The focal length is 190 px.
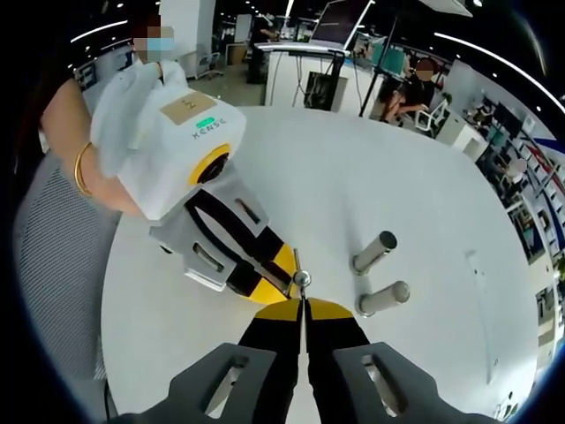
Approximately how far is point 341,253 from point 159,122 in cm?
20.5

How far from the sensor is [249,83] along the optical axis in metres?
2.570

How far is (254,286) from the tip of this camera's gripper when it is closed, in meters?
0.035

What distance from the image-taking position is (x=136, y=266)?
156 millimetres

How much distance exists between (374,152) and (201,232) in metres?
0.364

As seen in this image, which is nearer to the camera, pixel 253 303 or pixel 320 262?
pixel 253 303

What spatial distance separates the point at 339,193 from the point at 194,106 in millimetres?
230

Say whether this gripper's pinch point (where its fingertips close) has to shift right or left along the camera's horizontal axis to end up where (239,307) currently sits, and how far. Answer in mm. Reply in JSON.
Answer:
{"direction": "left", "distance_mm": 56}

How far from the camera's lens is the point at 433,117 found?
87.22 inches

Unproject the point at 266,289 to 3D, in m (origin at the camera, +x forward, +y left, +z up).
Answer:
(0.136, 0.022, -0.057)

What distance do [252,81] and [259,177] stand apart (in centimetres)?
340.5

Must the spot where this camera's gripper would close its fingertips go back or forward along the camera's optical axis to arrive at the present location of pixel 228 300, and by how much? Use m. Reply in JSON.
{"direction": "forward", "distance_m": 0.035}

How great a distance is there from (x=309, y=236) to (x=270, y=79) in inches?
77.19

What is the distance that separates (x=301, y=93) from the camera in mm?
1639

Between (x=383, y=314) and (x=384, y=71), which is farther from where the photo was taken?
(x=384, y=71)

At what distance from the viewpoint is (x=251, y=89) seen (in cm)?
235.9

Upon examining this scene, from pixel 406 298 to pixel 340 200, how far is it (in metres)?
0.164

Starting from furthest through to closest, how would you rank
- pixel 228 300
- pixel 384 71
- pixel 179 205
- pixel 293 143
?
pixel 384 71 > pixel 293 143 > pixel 228 300 > pixel 179 205

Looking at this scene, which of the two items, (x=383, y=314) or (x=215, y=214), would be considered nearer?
(x=215, y=214)

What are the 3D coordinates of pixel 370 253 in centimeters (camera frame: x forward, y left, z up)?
(16.8, -7.3, -3.7)

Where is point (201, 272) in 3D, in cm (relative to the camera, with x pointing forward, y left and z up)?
(11.1, 6.2, -3.8)

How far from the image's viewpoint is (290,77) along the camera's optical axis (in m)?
1.506

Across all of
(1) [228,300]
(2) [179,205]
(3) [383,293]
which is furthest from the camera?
(1) [228,300]

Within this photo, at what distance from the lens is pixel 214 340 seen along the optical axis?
0.443ft

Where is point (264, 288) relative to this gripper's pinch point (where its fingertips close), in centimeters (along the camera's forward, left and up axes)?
(1.0, 2.7, 0.6)

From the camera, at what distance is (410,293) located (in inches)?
7.34

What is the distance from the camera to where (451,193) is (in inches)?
13.28
